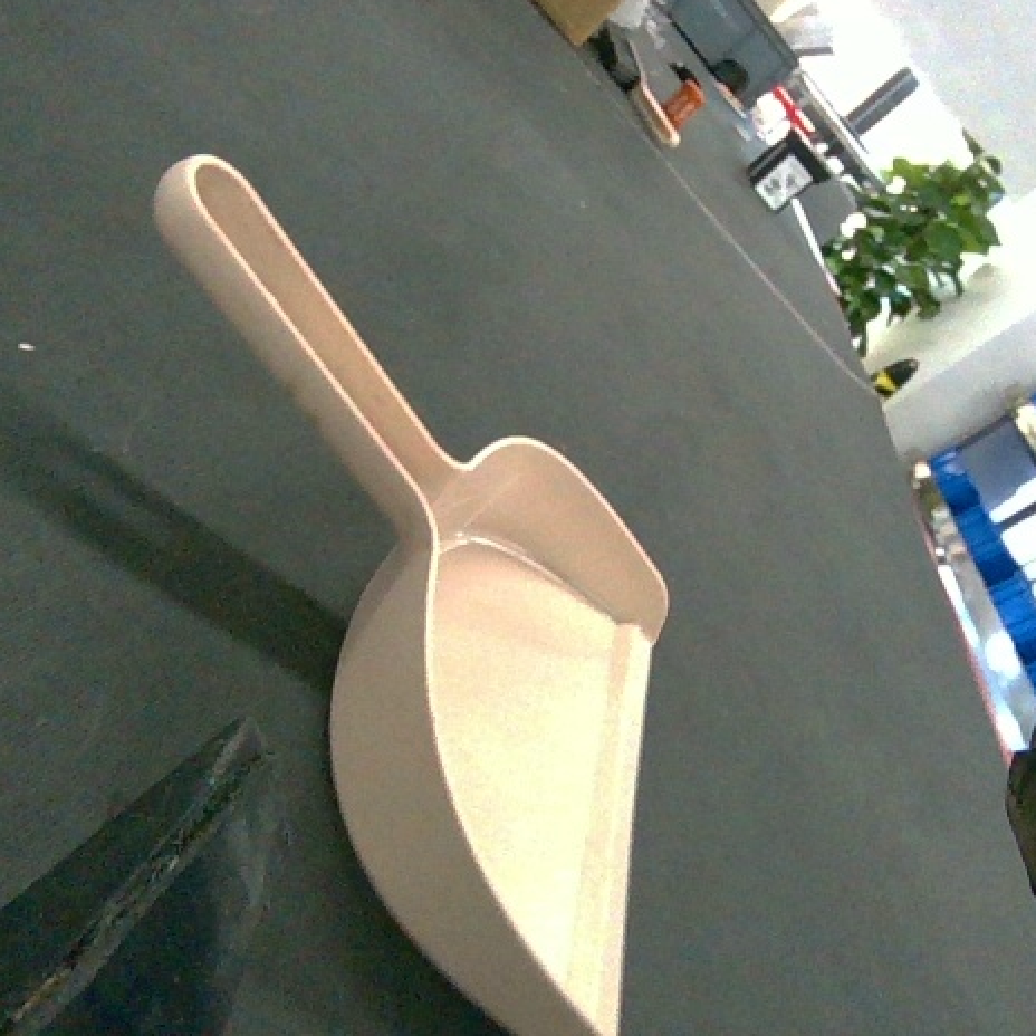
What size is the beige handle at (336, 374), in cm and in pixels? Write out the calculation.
Actual size ≈ 12.1 cm
Opposite edges: (171, 167), (435, 497)
Size in pixels = √((435 − 171)² + (497 − 167)²) = 423 px
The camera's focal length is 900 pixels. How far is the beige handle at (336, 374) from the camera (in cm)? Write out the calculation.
Distance from the camera = focal length × actual size ÷ size in pixels = 900 × 12.1 ÷ 423 = 25.7 cm
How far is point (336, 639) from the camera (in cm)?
31.9
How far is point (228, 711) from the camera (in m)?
0.272
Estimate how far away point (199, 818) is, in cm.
8.4
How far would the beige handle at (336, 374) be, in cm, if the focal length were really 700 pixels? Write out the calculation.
Distance from the camera = focal length × actual size ÷ size in pixels = 700 × 12.1 ÷ 423 = 20.0 cm
